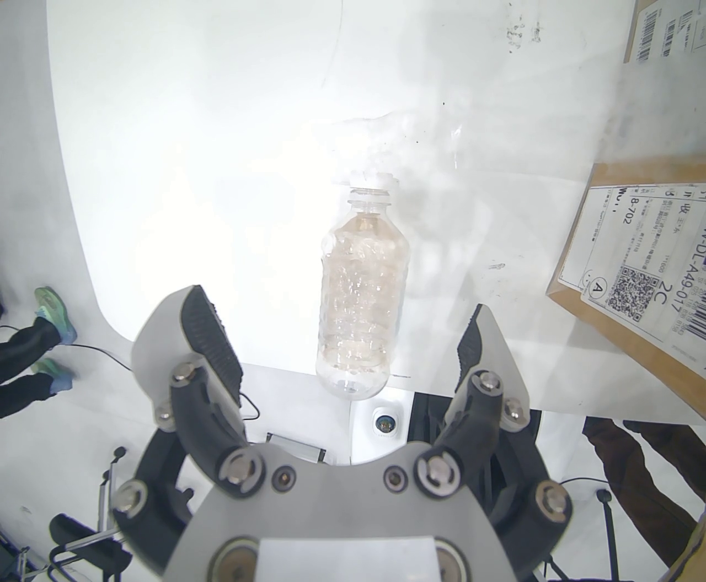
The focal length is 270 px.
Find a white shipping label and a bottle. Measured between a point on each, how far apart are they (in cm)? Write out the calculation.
White shipping label: pixel (609, 257), depth ≈ 17.0 cm
Bottle: pixel (366, 253), depth ≈ 18.1 cm
Difference in the image plane ≈ 16.7 cm
Depth difference = 18.1 - 17.0 = 1.1 cm
Distance = sqrt(difference in the image plane^2 + depth difference^2) = sqrt(16.7^2 + 1.1^2) = 16.7 cm
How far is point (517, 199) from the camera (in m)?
0.203
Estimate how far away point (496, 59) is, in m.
0.172
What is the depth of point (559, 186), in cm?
19.5
